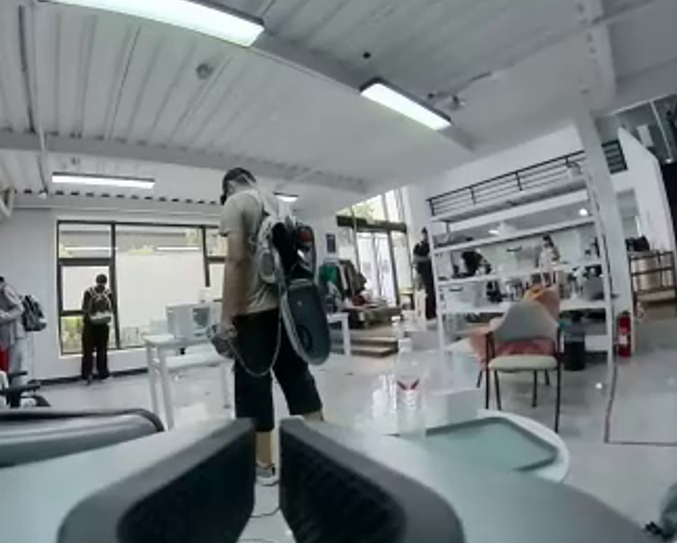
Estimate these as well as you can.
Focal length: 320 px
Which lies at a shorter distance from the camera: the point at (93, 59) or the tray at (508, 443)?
The tray at (508, 443)
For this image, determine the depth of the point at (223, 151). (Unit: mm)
3581 mm
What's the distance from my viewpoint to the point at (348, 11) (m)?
1.852 m
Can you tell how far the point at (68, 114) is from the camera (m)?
2.045 m
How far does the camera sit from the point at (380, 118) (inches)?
133.8 in
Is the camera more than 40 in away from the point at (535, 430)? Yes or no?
No
